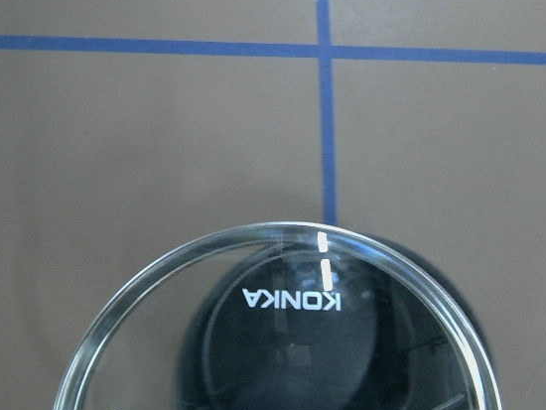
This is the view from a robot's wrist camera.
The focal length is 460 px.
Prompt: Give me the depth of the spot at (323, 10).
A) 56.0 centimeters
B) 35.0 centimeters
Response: B

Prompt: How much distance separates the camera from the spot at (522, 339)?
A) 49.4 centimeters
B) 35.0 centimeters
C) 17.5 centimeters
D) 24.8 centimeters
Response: B

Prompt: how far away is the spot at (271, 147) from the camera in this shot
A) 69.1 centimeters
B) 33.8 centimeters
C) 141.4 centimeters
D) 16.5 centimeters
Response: B

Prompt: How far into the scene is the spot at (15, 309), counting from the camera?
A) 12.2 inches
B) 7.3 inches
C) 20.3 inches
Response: A

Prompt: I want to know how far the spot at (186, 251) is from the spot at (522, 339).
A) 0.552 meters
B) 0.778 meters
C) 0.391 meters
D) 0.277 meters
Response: D

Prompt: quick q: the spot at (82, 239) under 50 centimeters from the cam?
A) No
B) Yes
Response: B

